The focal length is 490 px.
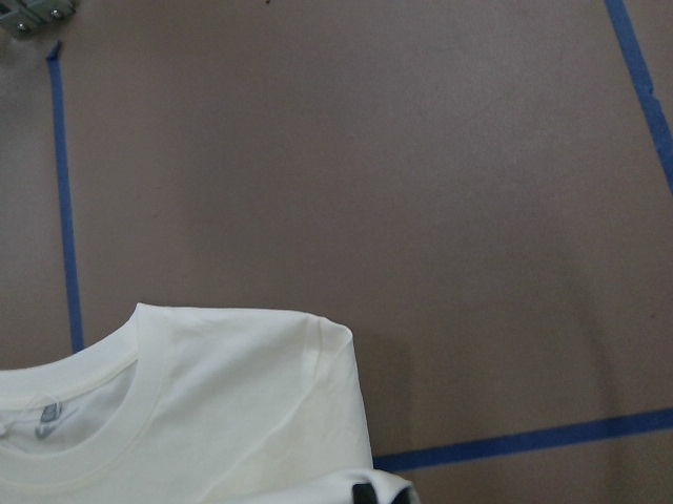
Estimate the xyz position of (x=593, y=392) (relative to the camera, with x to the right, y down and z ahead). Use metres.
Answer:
(0.139, 0.077, 0.264)

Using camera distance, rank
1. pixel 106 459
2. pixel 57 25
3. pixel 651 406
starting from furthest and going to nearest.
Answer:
pixel 57 25 > pixel 106 459 > pixel 651 406

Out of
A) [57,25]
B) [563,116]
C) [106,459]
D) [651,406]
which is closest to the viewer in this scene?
[651,406]

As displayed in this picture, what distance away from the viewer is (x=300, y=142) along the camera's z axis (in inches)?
12.99

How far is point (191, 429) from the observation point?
0.308 m

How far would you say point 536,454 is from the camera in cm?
26.5

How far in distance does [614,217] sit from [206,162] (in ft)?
0.864

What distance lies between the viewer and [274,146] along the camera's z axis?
1.096ft

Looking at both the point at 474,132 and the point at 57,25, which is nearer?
the point at 474,132

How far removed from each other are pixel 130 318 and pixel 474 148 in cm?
25.4

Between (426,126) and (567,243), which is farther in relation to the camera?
(426,126)

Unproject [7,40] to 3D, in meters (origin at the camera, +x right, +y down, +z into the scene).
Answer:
(-0.280, -0.179, 0.410)

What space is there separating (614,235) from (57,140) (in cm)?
39.8

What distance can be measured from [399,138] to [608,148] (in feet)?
0.402

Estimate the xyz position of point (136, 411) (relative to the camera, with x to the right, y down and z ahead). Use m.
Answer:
(-0.132, 0.105, 0.318)

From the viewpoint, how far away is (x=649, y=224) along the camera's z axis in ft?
0.888

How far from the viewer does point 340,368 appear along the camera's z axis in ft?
0.965

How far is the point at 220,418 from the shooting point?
0.305m

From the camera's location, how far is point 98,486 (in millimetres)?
316

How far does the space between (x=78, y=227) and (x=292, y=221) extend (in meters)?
0.168

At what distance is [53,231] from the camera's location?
0.367 metres

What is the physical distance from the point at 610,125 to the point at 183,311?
0.289 m

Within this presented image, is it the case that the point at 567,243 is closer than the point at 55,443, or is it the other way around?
the point at 567,243
